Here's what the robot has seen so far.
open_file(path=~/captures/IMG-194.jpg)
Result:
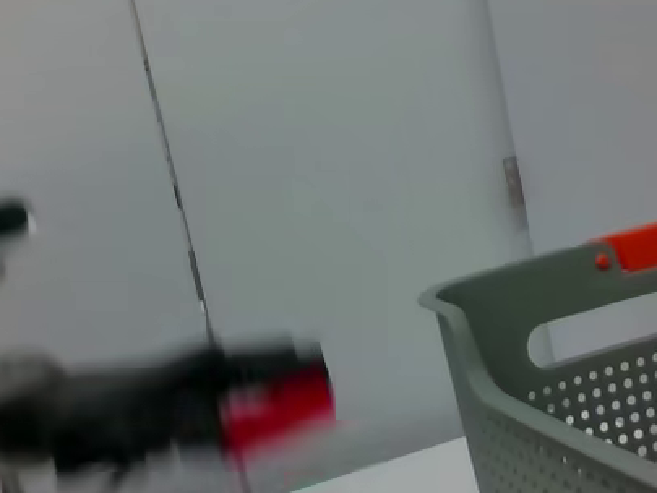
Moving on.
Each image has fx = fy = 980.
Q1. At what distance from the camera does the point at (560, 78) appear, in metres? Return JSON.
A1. {"result_m": 0.799}

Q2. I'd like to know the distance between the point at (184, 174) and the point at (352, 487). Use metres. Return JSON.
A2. {"result_m": 0.300}

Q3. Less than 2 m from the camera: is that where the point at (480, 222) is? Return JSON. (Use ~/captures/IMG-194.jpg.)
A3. {"result": true}

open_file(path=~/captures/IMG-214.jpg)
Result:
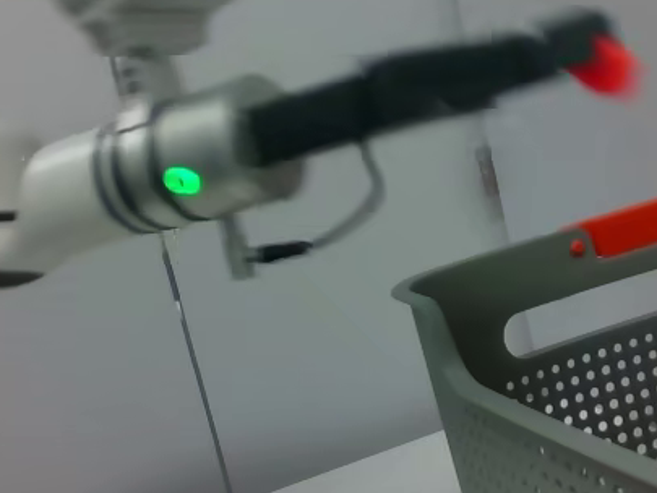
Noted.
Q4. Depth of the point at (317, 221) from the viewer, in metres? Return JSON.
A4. {"result_m": 0.868}

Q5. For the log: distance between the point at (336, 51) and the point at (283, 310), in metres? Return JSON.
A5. {"result_m": 0.233}

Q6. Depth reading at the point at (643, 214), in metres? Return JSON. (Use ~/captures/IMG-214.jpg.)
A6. {"result_m": 0.577}

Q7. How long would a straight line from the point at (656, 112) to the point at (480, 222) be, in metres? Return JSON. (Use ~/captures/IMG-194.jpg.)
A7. {"result_m": 0.222}

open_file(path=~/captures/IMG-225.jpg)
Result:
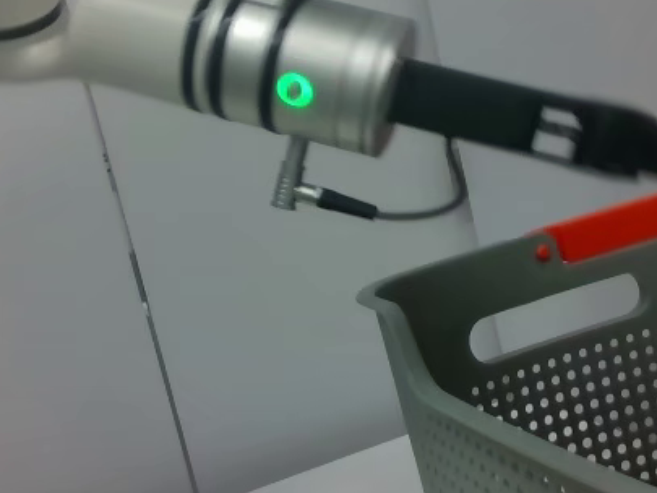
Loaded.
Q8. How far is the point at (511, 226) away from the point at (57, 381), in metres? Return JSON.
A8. {"result_m": 0.408}

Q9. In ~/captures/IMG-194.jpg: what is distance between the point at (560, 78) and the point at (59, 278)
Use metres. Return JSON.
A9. {"result_m": 0.449}

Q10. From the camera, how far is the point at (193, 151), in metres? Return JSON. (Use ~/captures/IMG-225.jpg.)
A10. {"result_m": 0.836}

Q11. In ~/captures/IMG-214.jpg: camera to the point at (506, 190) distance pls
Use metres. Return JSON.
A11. {"result_m": 0.872}

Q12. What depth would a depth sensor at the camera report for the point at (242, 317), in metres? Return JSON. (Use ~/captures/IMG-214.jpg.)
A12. {"result_m": 0.866}

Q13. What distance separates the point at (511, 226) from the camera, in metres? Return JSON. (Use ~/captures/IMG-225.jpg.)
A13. {"result_m": 0.836}

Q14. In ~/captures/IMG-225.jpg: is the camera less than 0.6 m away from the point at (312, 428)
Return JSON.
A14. {"result": false}

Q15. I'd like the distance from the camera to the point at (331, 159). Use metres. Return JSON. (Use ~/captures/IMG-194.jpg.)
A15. {"result_m": 0.868}

